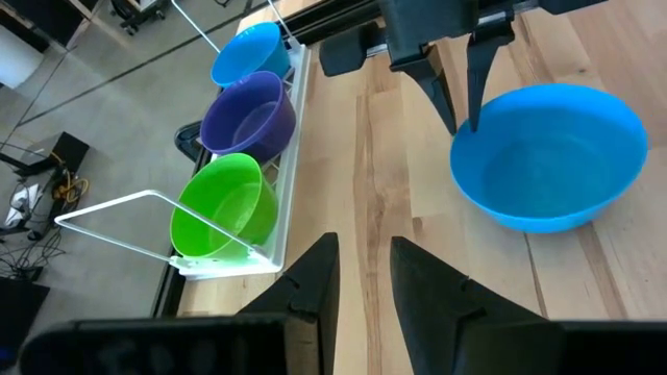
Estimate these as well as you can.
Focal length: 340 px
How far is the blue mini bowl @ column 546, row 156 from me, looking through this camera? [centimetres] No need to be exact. 27
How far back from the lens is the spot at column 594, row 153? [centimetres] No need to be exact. 25
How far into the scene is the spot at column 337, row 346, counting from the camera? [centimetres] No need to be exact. 28
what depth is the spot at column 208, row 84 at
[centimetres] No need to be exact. 243
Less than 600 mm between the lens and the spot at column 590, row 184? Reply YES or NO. YES
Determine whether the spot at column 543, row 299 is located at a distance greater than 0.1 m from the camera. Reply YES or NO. YES
